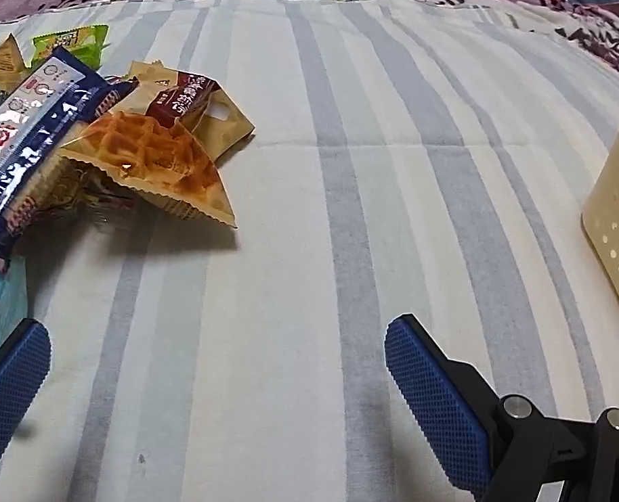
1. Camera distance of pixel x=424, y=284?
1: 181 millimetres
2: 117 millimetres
1
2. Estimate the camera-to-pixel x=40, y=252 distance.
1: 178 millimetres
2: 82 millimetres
1
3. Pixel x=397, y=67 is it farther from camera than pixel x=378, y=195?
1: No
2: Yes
2
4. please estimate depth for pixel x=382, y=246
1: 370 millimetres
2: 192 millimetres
2
